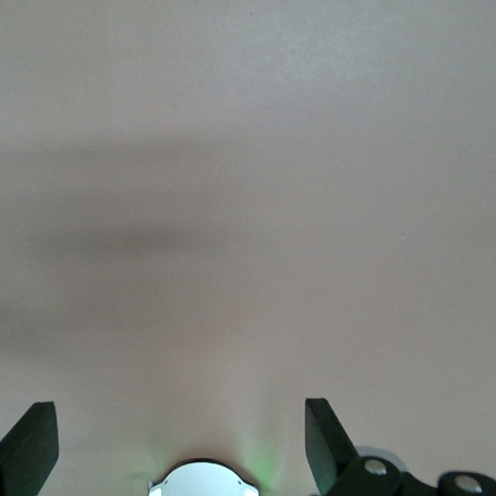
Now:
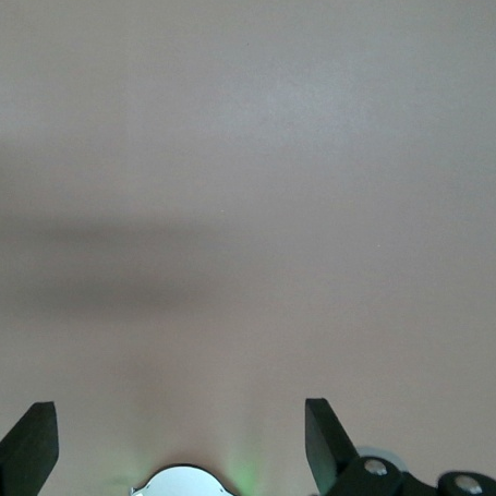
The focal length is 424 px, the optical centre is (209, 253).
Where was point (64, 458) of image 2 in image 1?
[80, 457]
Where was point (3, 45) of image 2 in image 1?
out of view
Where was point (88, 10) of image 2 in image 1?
out of view
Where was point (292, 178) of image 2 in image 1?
[305, 168]
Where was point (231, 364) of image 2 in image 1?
[244, 363]
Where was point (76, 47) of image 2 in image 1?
[48, 28]
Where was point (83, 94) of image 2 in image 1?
[61, 84]
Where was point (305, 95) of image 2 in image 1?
[318, 72]
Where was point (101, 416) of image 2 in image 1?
[114, 418]
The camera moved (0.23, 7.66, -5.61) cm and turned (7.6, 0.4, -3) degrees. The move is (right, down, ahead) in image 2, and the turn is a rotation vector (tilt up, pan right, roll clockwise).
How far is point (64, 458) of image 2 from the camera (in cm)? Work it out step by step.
Same point in image 1: (80, 457)
Lens distortion: small
Corrected for the turn = (80, 457) rotated by (-7.6, -0.4, 3) degrees = (54, 524)
Parallax in y = 524 − 458 = 66 px
Pixels from centre = 524 − 253 = 271 px
Depth = (focal length × move down − pixels from centre × move ahead) ÷ parallax = (424 × 7.66 − 271 × (-5.61)) ÷ 66 = (3247.84 − (-1520.31)) ÷ 66 = 4768.15 ÷ 66 = 72.2 cm
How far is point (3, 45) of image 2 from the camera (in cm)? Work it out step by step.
Same point in image 1: out of view, so can't triangulate
Depth by eye ≈ 57.3 cm
